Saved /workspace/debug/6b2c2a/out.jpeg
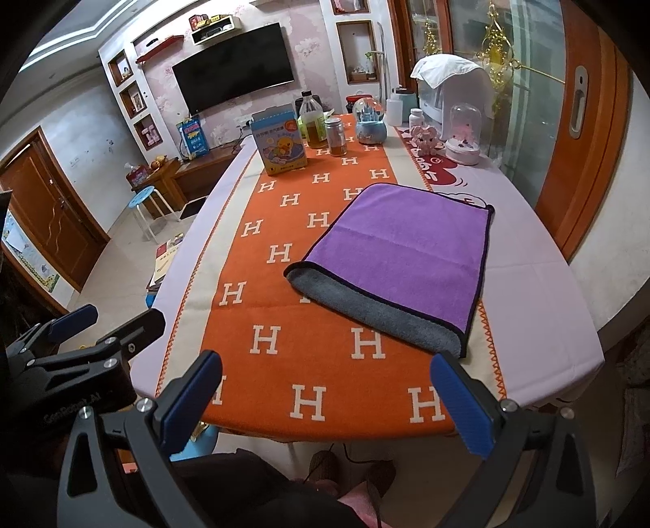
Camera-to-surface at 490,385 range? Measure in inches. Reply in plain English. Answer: The camera sees the surface at 490,385 at a depth of 9.9 in.
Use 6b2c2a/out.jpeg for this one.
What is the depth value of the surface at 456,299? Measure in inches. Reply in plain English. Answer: The surface at 456,299 is at a depth of 13.1 in.
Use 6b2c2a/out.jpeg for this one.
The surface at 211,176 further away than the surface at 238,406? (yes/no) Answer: Yes.
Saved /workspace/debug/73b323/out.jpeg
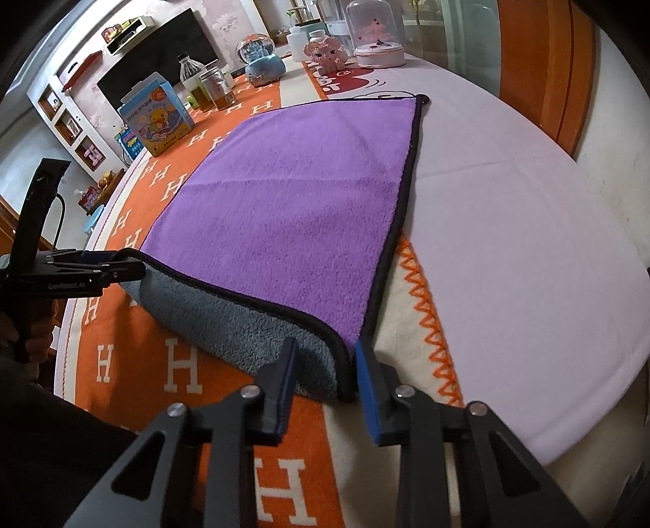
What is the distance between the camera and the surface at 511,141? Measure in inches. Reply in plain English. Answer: The image puts the surface at 511,141 at a depth of 7.2 in.
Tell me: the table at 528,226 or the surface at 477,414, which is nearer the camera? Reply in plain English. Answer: Of the table at 528,226 and the surface at 477,414, the shallower in depth is the surface at 477,414.
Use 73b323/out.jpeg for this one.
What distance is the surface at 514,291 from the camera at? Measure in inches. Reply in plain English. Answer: The surface at 514,291 has a depth from the camera of 4.8 in.
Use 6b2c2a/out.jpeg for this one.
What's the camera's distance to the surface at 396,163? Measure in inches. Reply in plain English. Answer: The camera depth at the surface at 396,163 is 23.6 in.
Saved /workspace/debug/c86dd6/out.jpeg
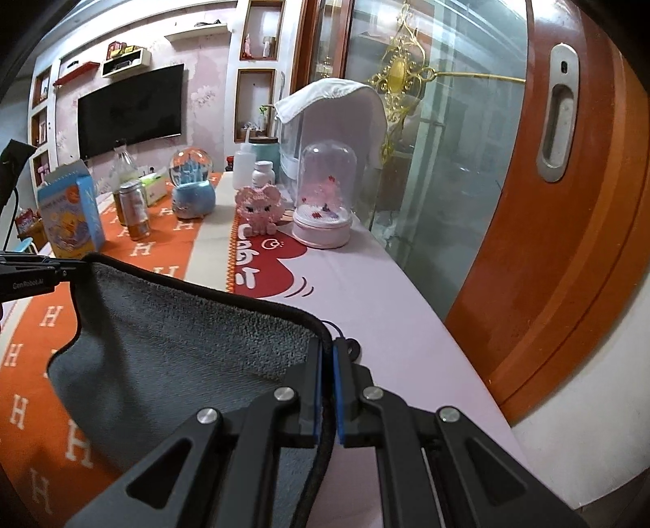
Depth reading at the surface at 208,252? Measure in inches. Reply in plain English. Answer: The surface at 208,252 lies at roughly 14.7 in from the camera.
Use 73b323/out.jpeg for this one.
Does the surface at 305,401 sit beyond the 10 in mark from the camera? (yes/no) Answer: No.
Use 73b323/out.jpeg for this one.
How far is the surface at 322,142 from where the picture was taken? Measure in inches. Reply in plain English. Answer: Along the camera's viewing axis, the surface at 322,142 is 9.3 in out.
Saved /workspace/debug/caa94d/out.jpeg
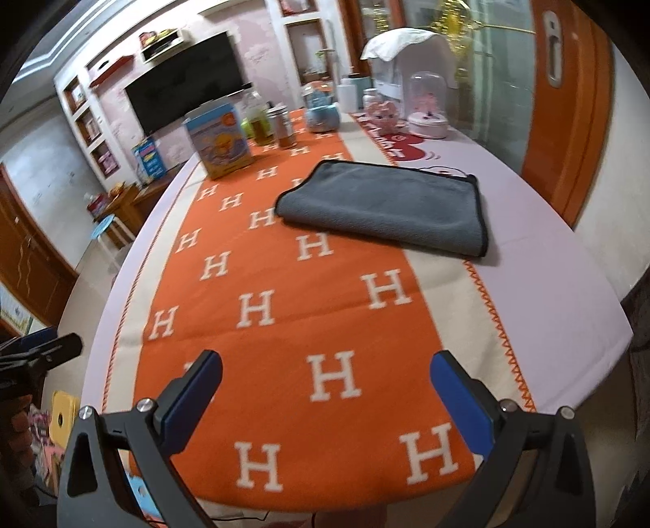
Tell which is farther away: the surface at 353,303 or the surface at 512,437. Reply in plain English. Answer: Between the surface at 512,437 and the surface at 353,303, the one that lies farther from the camera is the surface at 353,303.
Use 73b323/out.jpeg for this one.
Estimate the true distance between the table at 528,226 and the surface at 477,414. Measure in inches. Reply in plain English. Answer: Straight-line distance, the table at 528,226 to the surface at 477,414: 6.0 in.
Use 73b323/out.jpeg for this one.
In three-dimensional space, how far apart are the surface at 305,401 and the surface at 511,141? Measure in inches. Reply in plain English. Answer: The segment joining the surface at 305,401 and the surface at 511,141 has a length of 12.2 in.
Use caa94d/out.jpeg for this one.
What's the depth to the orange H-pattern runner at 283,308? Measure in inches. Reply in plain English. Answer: Measured from the camera, the orange H-pattern runner at 283,308 is 10.8 in away.
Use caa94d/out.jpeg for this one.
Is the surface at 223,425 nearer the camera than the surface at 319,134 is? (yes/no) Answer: Yes.
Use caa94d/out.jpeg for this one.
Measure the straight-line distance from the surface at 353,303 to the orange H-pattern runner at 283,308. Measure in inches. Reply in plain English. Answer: Going straight from the surface at 353,303 to the orange H-pattern runner at 283,308 covers 3.0 in.
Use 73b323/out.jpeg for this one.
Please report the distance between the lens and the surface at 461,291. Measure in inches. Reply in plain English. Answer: Measured from the camera, the surface at 461,291 is 5.3 in away.
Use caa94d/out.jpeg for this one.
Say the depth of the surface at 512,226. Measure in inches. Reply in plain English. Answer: The camera is separated from the surface at 512,226 by 11.3 in.
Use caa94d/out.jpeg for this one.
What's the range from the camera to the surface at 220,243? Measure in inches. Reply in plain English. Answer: The surface at 220,243 lies at roughly 14.7 in from the camera.
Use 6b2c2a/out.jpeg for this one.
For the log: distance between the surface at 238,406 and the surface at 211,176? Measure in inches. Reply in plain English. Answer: Measured in 3D, the distance from the surface at 238,406 to the surface at 211,176 is 94.3 in.
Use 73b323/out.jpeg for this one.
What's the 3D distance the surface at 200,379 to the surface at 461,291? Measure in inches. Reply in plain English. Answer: From the surface at 200,379 to the surface at 461,291 it is 7.2 in.
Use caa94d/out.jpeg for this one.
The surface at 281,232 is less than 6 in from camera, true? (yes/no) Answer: No.
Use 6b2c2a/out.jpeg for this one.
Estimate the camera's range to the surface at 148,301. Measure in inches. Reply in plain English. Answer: The surface at 148,301 has a depth from the camera of 33.4 in.
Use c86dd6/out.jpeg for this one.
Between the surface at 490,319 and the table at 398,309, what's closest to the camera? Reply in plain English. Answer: Between the surface at 490,319 and the table at 398,309, the lens is nearest to the surface at 490,319.
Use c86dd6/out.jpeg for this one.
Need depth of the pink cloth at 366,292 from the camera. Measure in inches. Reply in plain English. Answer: The range from the camera to the pink cloth at 366,292 is 13.3 in.
